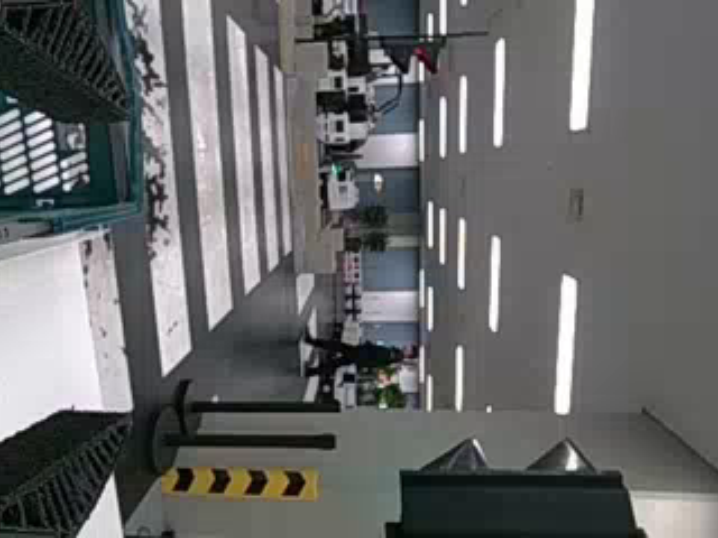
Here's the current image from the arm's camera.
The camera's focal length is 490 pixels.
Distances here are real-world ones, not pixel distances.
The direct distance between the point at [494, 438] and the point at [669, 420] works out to 0.96 metres.
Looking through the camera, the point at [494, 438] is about 2.77 metres away.
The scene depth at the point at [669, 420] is 2.82 metres.
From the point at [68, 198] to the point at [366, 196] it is 12.88 metres.
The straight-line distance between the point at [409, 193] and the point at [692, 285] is 10.66 metres.
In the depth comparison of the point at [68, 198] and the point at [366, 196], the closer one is the point at [68, 198].
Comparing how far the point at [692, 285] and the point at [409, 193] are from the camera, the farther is the point at [409, 193].
